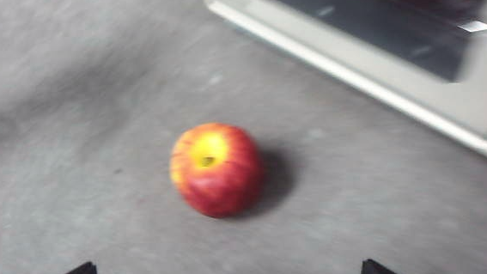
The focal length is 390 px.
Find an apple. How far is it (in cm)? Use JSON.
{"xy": [216, 170], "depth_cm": 27.8}
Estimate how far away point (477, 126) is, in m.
0.272
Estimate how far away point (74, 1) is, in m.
0.521
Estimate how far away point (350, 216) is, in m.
0.304
